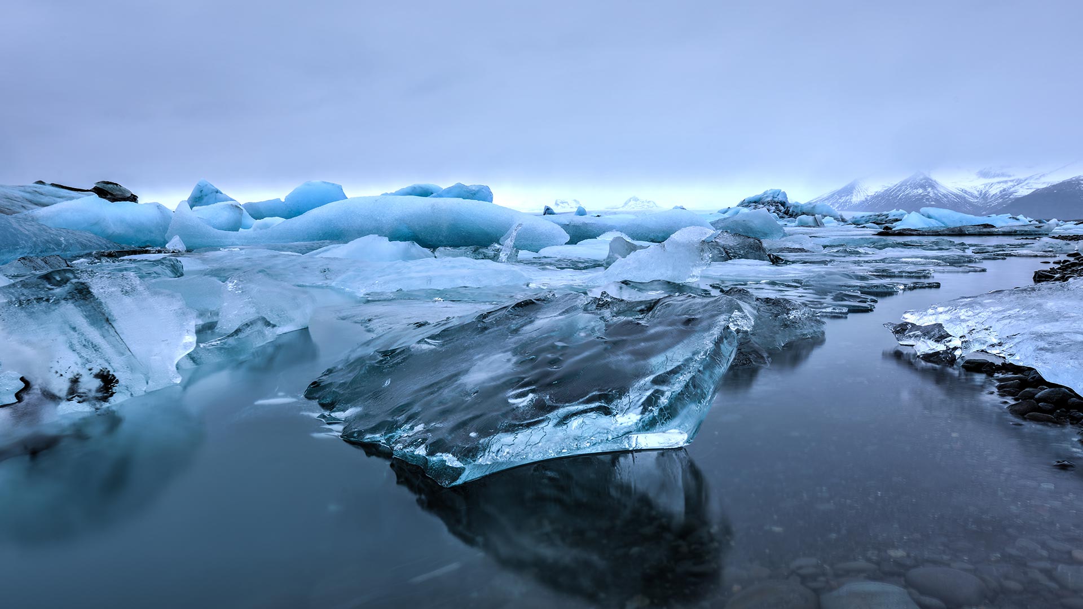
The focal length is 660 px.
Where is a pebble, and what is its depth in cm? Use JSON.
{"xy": [947, 584], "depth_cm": 98.4}
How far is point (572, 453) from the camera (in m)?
1.473
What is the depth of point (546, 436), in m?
1.445
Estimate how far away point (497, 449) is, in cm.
140.8
